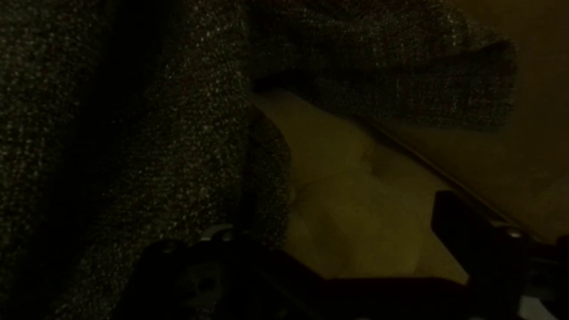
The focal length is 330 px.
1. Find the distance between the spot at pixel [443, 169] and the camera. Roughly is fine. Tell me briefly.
Looks like 357 millimetres.
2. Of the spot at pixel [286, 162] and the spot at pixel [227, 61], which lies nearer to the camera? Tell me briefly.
the spot at pixel [227, 61]
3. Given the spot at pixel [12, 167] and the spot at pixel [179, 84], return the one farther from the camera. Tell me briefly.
The spot at pixel [179, 84] sits farther back.
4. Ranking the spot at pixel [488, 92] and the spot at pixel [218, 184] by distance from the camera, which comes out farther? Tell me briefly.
I think the spot at pixel [488, 92].
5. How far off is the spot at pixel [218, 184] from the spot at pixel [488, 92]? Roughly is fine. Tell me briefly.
They're about 246 millimetres apart.
